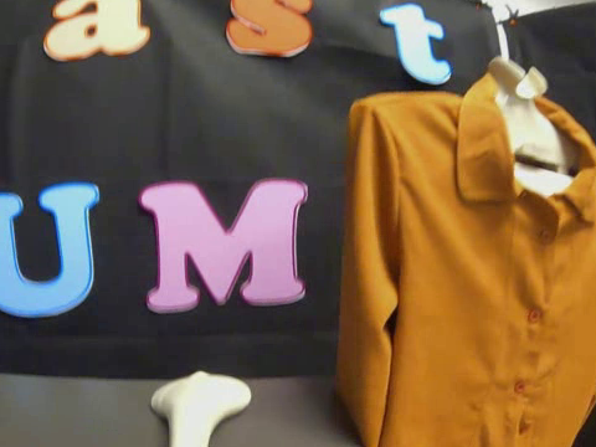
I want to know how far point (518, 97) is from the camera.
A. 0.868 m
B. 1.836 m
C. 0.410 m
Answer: C. 0.410 m
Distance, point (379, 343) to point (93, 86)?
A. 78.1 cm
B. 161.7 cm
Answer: A. 78.1 cm
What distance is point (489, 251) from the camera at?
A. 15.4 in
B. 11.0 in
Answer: A. 15.4 in
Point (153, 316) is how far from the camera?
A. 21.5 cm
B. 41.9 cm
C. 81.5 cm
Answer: C. 81.5 cm
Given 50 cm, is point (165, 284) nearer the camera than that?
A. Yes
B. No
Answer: B. No
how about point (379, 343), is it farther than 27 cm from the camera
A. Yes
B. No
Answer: A. Yes
